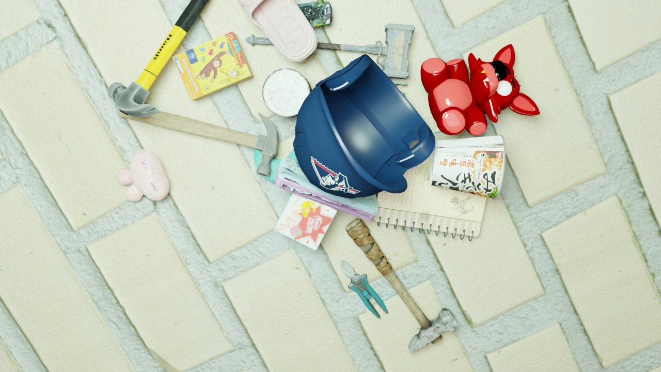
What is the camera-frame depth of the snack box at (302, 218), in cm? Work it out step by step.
Edges: (283, 210), (326, 231)
True size parallel to the image plane ≈ 9.6 cm
Size in pixels = √((326 − 283)² + (231 − 210)²) = 48 px
Focal length ≈ 470 px
Depth = focal length × true size ÷ size in pixels = 470 × 9.6 ÷ 48 = 94.0 cm
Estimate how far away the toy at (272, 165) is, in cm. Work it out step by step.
Edges: (254, 160), (297, 160)
True size parallel to the image plane ≈ 8.7 cm
Size in pixels = 297 − 254 = 43 px
Depth = focal length × true size ÷ size in pixels = 470 × 8.7 ÷ 43 = 95.1 cm
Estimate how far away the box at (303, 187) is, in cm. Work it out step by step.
Edges: (277, 169), (377, 212)
True size parallel to the image plane ≈ 21.5 cm
Size in pixels = √((377 − 277)² + (212 − 169)²) = 109 px
Depth = focal length × true size ÷ size in pixels = 470 × 21.5 ÷ 109 = 92.7 cm
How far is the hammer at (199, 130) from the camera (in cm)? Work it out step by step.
Edges: (118, 110), (270, 173)
True size parallel to the image plane ≈ 32.8 cm
Size in pixels = √((270 − 118)² + (173 − 110)²) = 165 px
Depth = focal length × true size ÷ size in pixels = 470 × 32.8 ÷ 165 = 93.4 cm
